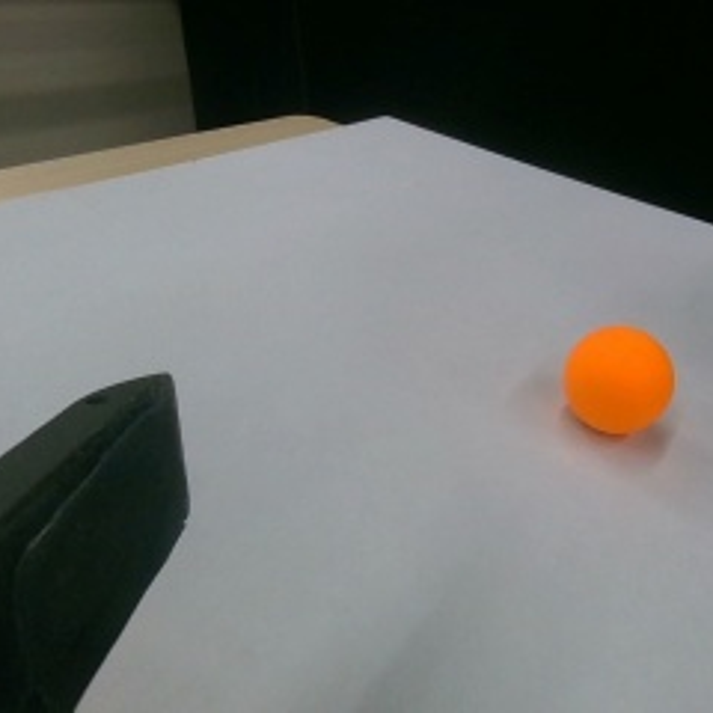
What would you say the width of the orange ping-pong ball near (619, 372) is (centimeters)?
3.7 centimeters
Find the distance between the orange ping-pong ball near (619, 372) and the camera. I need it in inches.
8.9 inches
